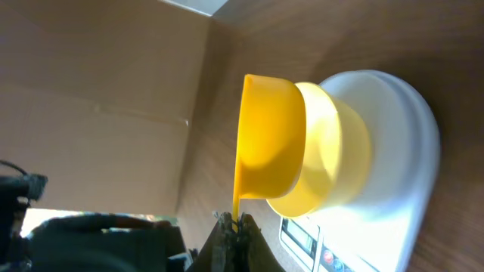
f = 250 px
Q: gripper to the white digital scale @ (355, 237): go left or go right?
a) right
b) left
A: a) right
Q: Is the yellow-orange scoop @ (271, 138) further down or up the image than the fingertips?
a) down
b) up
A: b) up
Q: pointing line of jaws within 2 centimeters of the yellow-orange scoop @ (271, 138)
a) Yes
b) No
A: b) No
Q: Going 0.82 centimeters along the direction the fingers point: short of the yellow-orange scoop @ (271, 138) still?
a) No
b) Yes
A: b) Yes
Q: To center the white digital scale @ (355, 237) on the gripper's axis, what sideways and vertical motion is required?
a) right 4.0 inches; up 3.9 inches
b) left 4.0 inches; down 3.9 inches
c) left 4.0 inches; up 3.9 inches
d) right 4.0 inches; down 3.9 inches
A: d) right 4.0 inches; down 3.9 inches
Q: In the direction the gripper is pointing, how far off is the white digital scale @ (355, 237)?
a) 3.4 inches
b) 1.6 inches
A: a) 3.4 inches
